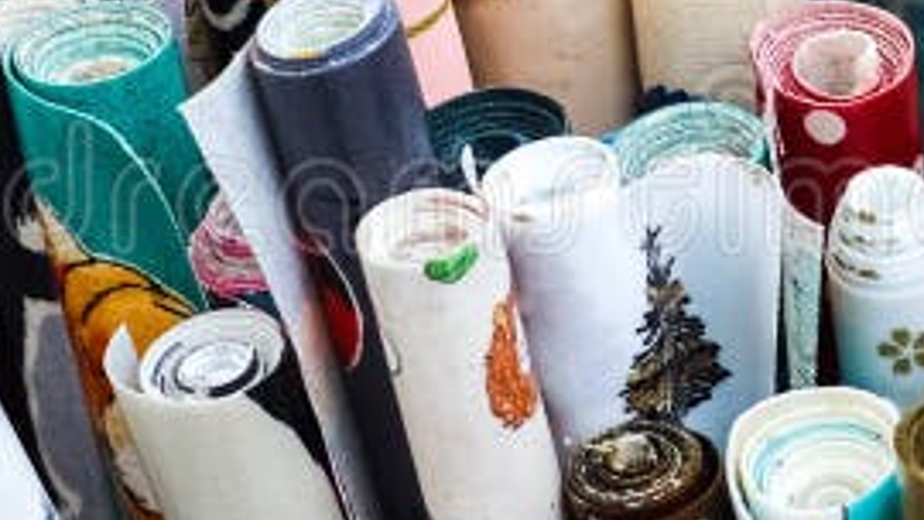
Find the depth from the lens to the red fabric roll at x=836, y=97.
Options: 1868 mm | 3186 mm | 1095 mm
1095 mm
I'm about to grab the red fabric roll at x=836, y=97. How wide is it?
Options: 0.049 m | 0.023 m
0.049 m
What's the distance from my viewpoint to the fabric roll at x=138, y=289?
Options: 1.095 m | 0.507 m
1.095 m
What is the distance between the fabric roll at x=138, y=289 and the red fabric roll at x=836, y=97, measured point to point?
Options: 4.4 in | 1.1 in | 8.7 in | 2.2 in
8.7 in
